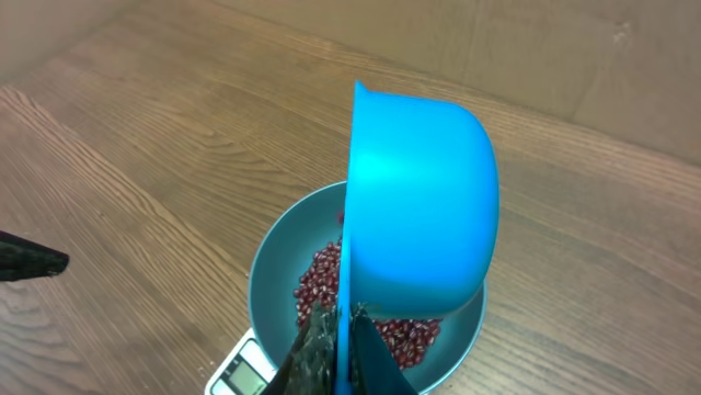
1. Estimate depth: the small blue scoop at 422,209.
Approximately 9.4 cm.
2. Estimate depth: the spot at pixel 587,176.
Approximately 39.1 cm.
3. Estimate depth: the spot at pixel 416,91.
Approximately 50.5 cm.
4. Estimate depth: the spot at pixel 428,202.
Approximately 9.5 cm.
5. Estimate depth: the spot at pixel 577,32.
Approximately 36.8 cm.
